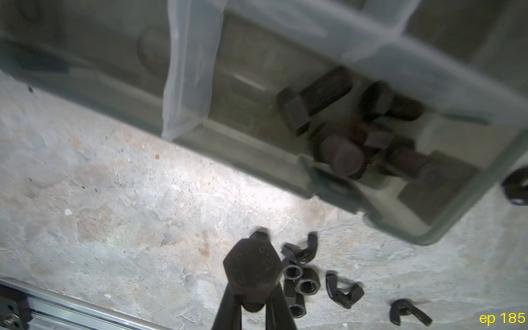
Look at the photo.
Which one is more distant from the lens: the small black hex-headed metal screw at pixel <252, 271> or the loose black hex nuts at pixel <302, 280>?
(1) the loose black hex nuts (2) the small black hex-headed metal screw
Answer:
1
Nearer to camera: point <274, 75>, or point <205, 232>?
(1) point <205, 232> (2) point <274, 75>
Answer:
2
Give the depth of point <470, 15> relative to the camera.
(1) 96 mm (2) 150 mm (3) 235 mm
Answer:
1
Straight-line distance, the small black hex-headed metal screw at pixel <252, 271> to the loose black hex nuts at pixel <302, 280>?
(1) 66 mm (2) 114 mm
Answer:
2
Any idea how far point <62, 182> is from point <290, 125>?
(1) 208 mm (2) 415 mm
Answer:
1
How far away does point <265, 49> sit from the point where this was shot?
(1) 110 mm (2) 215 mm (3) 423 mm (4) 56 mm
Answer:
1
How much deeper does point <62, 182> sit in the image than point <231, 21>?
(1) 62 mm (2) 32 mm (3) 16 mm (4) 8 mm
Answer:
1
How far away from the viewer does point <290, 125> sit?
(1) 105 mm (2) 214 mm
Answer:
1
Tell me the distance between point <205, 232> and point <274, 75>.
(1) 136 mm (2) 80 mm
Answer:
1
